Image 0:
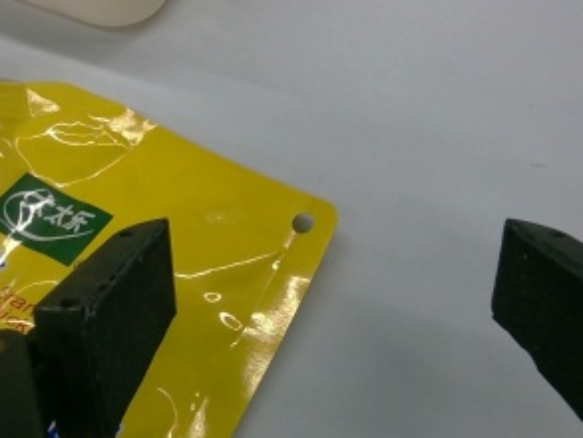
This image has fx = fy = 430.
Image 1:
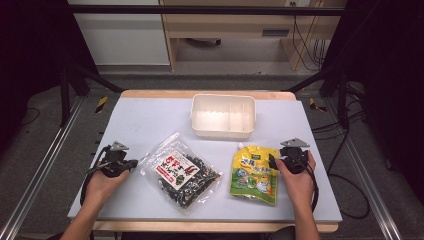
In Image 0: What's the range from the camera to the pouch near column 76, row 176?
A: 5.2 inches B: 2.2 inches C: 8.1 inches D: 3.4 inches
A: 5.2 inches
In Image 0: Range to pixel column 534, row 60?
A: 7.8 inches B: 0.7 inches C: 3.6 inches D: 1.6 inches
A: 7.8 inches
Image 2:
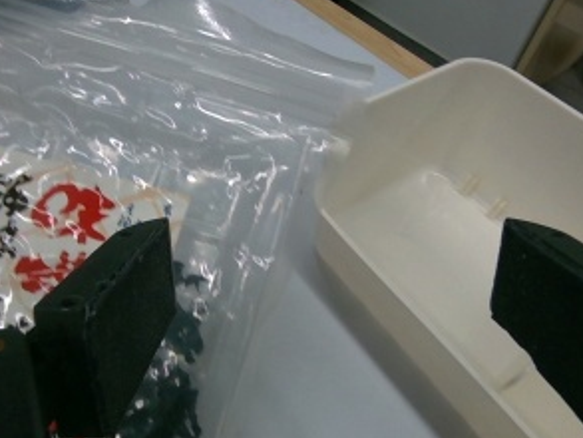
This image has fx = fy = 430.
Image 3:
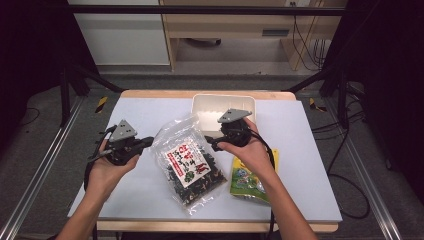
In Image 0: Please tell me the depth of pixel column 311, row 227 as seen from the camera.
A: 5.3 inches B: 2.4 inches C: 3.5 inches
A: 5.3 inches
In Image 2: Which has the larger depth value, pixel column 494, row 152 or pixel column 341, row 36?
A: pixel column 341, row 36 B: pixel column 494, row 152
A: pixel column 341, row 36
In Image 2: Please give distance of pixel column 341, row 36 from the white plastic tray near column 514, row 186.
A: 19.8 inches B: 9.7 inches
B: 9.7 inches
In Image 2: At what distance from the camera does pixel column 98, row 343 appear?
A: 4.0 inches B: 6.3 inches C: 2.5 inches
C: 2.5 inches
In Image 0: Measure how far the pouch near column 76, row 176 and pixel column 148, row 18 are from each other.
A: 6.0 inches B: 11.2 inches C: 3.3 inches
C: 3.3 inches
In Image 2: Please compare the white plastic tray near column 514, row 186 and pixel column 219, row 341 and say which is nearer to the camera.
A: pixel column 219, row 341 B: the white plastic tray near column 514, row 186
A: pixel column 219, row 341
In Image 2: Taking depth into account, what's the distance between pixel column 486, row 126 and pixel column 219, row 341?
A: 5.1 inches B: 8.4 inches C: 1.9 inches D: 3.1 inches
B: 8.4 inches
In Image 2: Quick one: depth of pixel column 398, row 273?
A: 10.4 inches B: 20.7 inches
A: 10.4 inches
